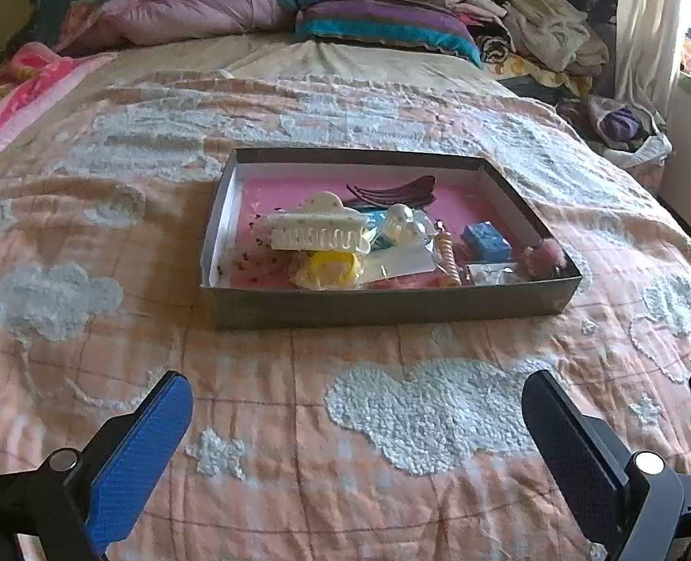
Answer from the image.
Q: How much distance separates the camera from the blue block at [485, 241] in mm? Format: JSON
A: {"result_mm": 349}
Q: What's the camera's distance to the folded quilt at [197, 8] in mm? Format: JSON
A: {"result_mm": 1038}
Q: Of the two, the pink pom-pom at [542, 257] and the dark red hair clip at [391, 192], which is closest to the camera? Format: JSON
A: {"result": "pink pom-pom"}
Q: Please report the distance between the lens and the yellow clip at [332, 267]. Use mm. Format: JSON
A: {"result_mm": 295}
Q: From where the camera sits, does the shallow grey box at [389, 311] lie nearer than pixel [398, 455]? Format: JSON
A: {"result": false}
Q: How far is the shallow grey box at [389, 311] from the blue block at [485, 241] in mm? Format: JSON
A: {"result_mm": 126}
